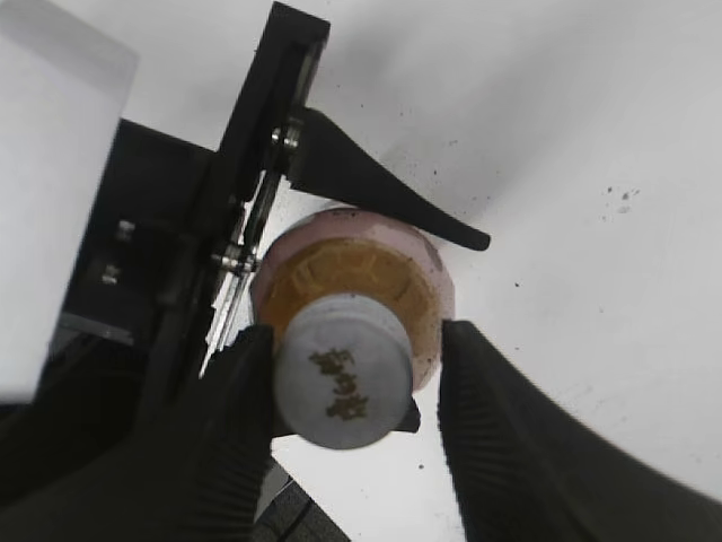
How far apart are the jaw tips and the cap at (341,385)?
9 millimetres
